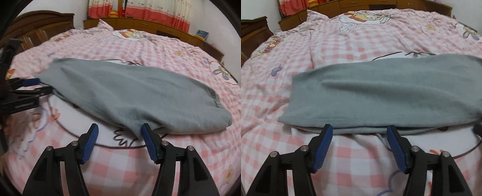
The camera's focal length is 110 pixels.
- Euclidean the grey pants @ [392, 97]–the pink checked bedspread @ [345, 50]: 0.20 m.
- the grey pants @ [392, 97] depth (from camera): 0.16 m.
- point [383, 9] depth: 1.62 m.
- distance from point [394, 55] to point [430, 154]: 0.25 m.
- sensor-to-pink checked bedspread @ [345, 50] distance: 0.29 m.
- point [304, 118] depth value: 0.16 m.
